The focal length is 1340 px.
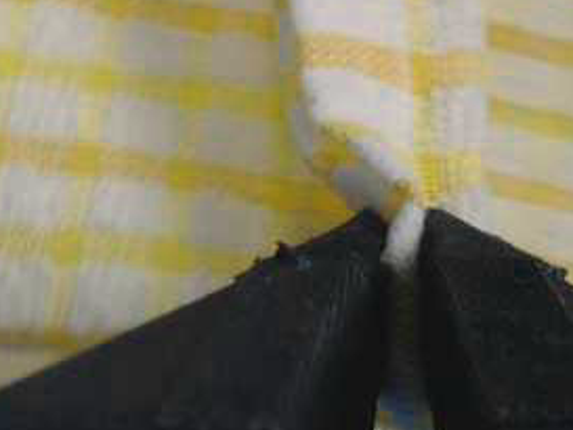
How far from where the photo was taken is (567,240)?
0.722ft

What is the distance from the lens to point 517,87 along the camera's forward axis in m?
0.227

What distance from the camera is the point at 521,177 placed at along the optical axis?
222mm

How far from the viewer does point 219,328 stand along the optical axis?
0.101 m

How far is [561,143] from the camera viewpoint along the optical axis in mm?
225
